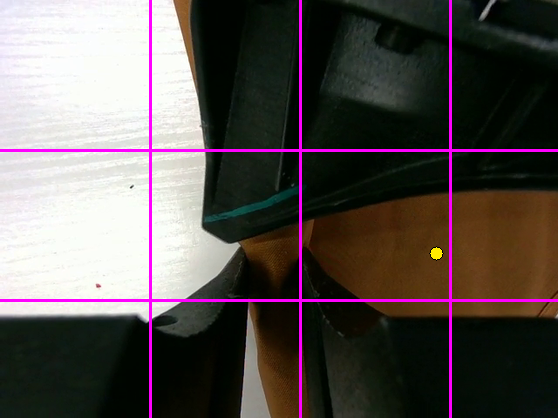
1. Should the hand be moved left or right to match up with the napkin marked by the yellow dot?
Right
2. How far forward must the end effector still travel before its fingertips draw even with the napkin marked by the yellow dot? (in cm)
1.1 centimetres
